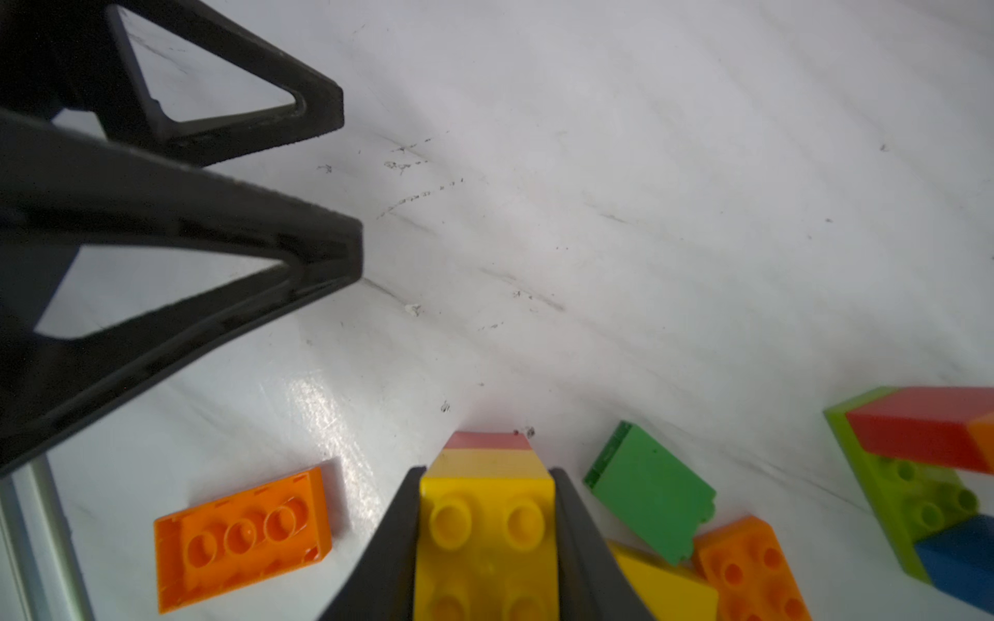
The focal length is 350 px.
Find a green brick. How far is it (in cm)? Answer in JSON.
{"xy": [643, 484], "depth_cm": 13.5}
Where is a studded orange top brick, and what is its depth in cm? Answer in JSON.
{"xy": [740, 561], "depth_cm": 13.2}
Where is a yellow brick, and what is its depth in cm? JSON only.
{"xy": [484, 567], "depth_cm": 7.0}
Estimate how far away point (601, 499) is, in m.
0.134
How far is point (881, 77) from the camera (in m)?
0.191
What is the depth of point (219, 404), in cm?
15.9
